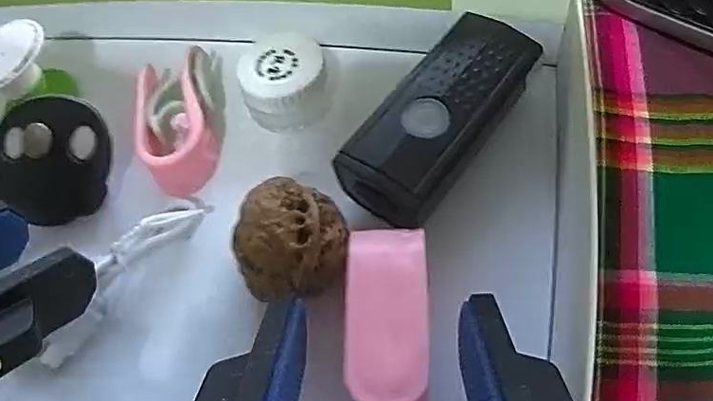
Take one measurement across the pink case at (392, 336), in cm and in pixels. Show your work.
Real span ≈ 1.7 cm
Opposite edges: (345, 336), (428, 336)
Span in the image = 428 - 345 = 83 px
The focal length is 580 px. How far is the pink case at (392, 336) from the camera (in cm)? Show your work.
Depth = focal length · real span / span in the image = 580 · 1.7 / 83 = 11.9 cm
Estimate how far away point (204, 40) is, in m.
0.203
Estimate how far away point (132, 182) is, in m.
0.172
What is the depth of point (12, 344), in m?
0.100
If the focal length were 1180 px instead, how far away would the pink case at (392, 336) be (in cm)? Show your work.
Depth = focal length · real span / span in the image = 1180 · 1.7 / 83 = 24.2 cm
